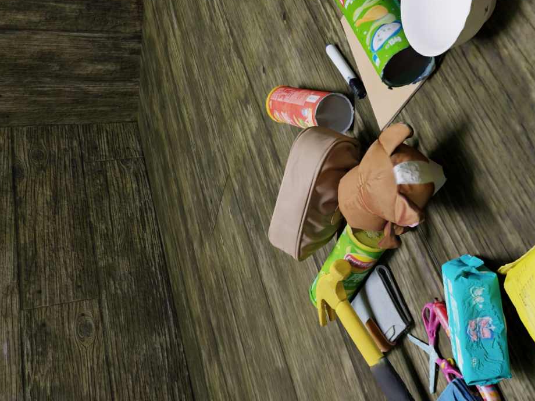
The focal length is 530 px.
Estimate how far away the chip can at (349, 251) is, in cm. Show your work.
Edge pixels: (361, 229), (316, 306)
True size parallel to the image plane ≈ 14.0 cm
Size in pixels = √((361 - 316)² + (306 - 229)²) = 89 px
Distance = focal length × true size / size in pixels = 530 × 14.0 / 89 = 83.4 cm
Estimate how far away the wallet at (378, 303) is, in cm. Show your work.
Edge pixels: (370, 273), (408, 331)
True size parallel to the image plane ≈ 10.6 cm
Size in pixels = √((408 - 370)² + (331 - 273)²) = 69 px
Distance = focal length × true size / size in pixels = 530 × 10.6 / 69 = 81.4 cm
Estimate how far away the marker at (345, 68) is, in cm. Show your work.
Edge pixels: (328, 44), (364, 97)
True size parallel to the image plane ≈ 10.2 cm
Size in pixels = √((364 - 328)² + (97 - 44)²) = 64 px
Distance = focal length × true size / size in pixels = 530 × 10.2 / 64 = 84.5 cm
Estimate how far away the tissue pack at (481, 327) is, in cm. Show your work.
Edge pixels: (467, 254), (483, 385)
True size parallel to the image plane ≈ 14.3 cm
Size in pixels = √((483 - 467)² + (385 - 254)²) = 132 px
Distance = focal length × true size / size in pixels = 530 × 14.3 / 132 = 57.4 cm
